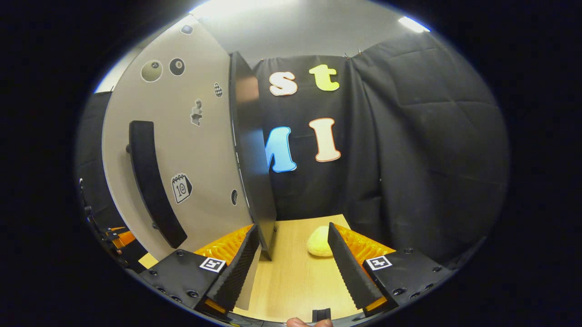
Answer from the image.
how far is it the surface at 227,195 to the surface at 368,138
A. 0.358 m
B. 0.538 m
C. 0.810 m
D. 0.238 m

C

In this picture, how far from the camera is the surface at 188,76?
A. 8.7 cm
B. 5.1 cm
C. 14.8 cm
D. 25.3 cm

C

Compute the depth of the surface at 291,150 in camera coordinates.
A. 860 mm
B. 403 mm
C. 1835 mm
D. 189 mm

A

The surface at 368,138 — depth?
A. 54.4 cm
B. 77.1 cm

B

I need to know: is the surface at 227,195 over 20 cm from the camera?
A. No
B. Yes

B

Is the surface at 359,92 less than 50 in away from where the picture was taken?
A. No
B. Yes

B

